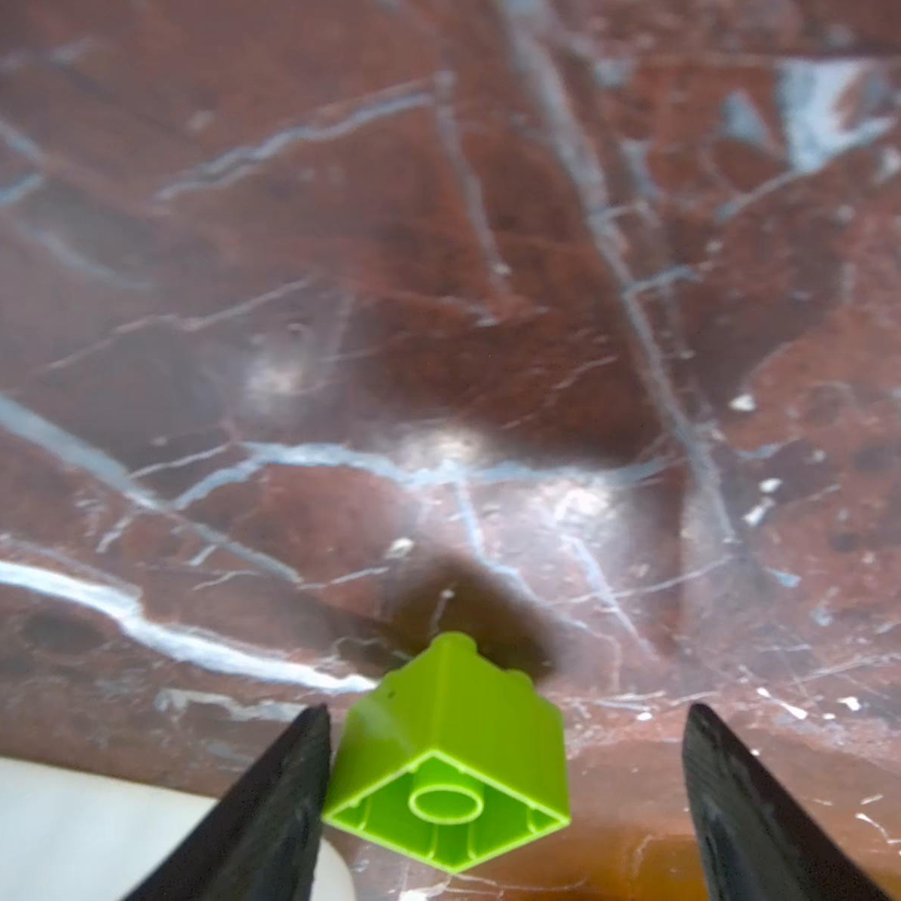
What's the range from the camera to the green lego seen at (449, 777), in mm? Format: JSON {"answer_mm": 86}
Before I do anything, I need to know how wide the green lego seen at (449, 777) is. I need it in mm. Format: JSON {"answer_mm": 42}
